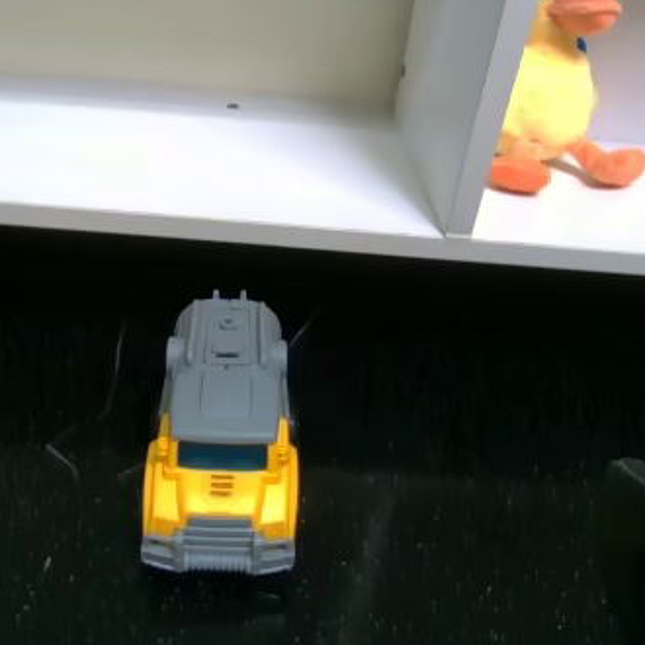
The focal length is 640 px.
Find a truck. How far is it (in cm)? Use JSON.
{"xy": [223, 458], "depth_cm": 21.4}
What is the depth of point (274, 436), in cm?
21.3
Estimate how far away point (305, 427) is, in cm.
31.4
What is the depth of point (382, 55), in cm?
43.3
